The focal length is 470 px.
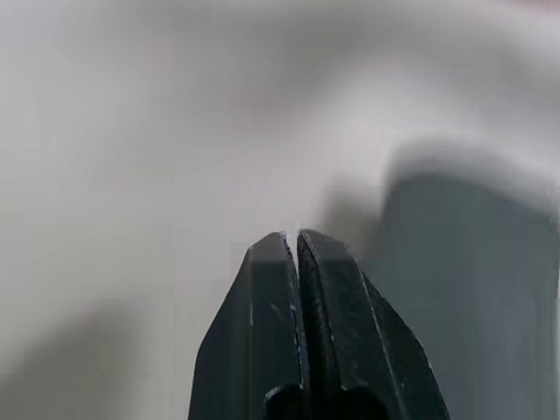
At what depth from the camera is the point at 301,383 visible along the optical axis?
0.06 metres

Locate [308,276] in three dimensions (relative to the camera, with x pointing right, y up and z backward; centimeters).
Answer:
(0.5, -1.1, -7.8)

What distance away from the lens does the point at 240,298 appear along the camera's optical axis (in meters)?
0.07

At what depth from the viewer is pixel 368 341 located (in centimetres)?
6.4

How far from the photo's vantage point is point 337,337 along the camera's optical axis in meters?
0.06

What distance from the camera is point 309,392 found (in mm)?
64

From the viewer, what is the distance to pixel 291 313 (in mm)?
68

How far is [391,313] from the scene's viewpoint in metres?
0.07

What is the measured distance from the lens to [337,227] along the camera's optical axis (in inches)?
6.95

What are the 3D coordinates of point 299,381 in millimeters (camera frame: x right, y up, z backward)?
(2, -22, -59)

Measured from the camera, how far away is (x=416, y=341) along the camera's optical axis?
0.07 meters

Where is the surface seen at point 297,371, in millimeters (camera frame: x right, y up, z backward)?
(2, -21, -60)
